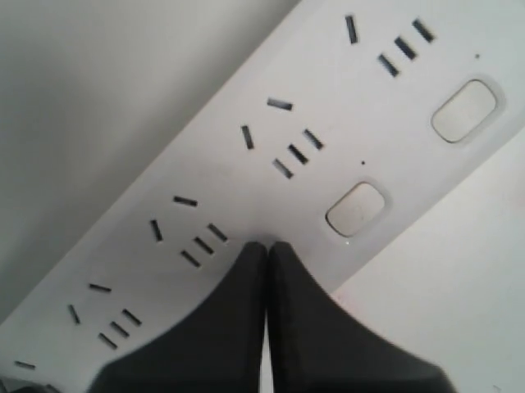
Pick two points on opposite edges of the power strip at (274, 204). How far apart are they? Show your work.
Physical size ≈ 6.8 cm
Opposite edges: (197, 115), (341, 282)
Size in pixels = sqrt((341 - 197)^2 + (282 - 115)^2) = 221 px
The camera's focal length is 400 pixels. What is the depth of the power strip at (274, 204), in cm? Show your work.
Depth = focal length * physical size / size in pixels = 400 * 6.8 / 221 = 12.3 cm
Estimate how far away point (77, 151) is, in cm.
14.6
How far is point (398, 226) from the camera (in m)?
0.12
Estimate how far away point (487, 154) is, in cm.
11.8
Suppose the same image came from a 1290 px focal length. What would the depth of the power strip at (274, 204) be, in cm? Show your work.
Depth = focal length * physical size / size in pixels = 1290 * 6.8 / 221 = 39.7 cm
